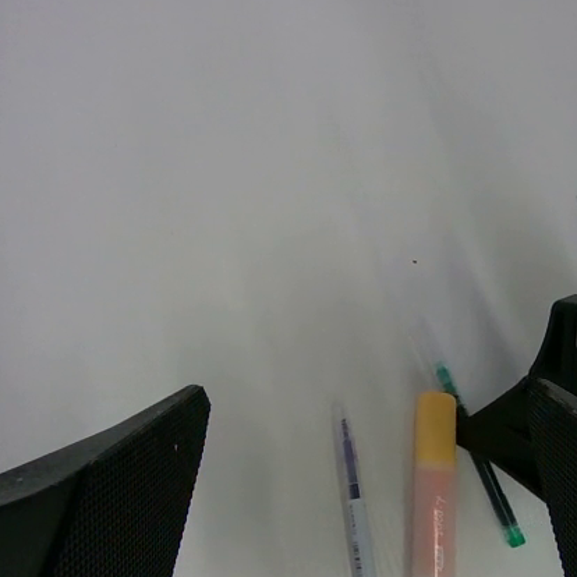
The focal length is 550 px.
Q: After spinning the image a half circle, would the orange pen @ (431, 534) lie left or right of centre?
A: left
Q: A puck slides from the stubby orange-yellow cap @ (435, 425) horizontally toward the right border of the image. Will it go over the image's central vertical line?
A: no
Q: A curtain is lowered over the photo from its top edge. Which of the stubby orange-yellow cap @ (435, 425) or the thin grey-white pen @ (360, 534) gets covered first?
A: the stubby orange-yellow cap
